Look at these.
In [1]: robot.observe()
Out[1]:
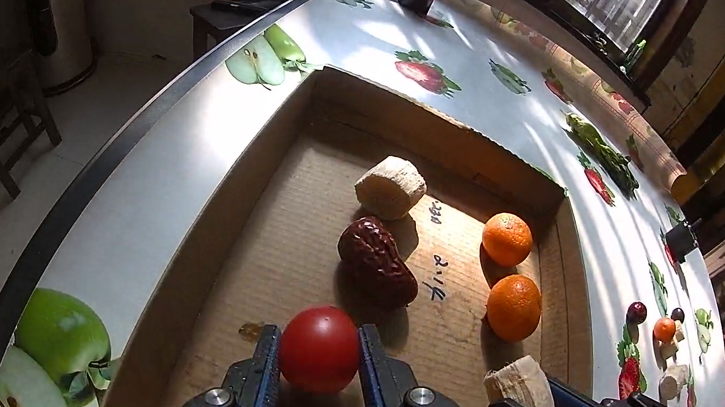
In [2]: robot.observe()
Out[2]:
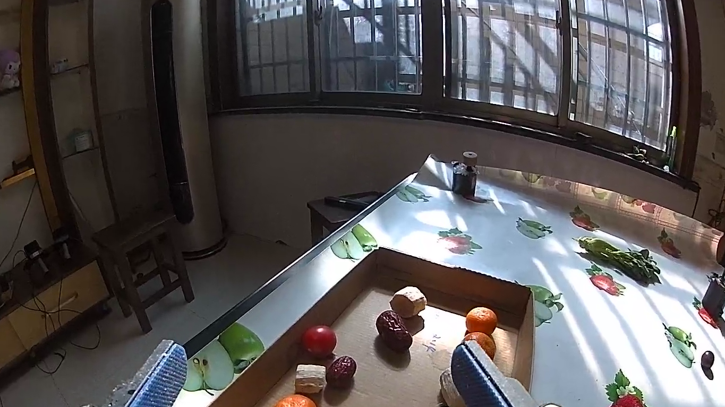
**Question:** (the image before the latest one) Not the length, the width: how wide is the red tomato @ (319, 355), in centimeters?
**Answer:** 2.7 centimeters wide.

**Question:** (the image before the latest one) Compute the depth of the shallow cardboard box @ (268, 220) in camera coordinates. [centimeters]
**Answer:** The depth is 16.3 centimeters.

